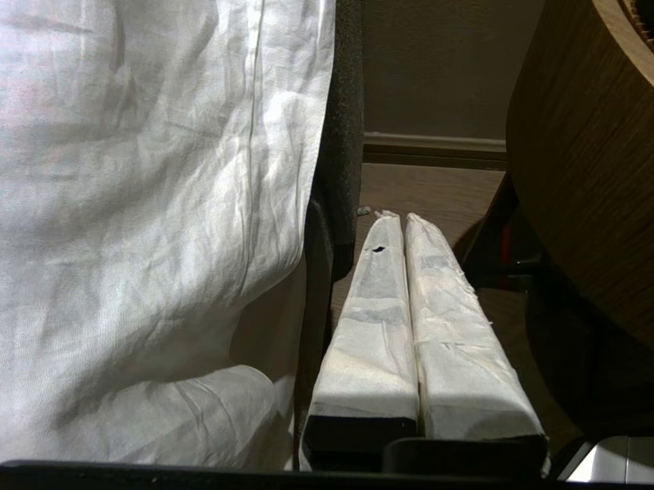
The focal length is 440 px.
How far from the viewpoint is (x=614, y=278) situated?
0.278 metres

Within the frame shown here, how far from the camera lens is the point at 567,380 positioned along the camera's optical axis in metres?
0.675

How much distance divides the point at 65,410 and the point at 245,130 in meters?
0.134

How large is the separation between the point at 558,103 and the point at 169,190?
241mm

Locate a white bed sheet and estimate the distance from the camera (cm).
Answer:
(94, 203), 15.6 cm

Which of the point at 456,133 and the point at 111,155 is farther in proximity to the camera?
the point at 456,133

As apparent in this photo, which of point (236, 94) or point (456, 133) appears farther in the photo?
point (456, 133)

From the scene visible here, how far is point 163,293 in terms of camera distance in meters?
0.168

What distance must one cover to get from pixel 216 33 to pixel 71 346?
0.470 feet

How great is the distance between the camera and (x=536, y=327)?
0.740m

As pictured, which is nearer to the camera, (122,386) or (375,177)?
(122,386)

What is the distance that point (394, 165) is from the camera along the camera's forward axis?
0.910m

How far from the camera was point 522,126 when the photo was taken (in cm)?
34.5

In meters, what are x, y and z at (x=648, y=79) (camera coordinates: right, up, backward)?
(0.149, 0.077, -0.194)

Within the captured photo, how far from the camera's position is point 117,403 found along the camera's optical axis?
16.0 cm

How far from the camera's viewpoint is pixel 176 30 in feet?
0.612

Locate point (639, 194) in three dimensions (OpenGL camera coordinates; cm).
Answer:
(16.8, 2.7, -22.6)

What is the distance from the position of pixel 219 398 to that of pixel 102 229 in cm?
9.4
